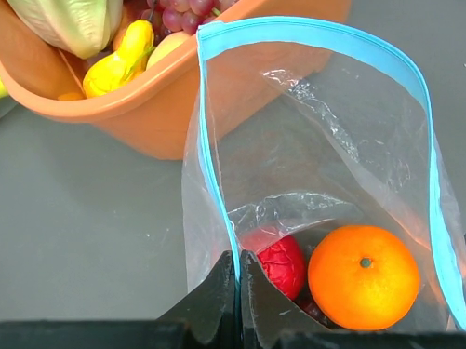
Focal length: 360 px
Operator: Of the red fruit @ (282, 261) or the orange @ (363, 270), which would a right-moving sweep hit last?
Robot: the orange
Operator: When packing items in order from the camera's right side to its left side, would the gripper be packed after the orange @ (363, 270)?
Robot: yes
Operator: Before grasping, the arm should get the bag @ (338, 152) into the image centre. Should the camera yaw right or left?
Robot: right
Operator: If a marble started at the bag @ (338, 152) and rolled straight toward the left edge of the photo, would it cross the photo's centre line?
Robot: yes
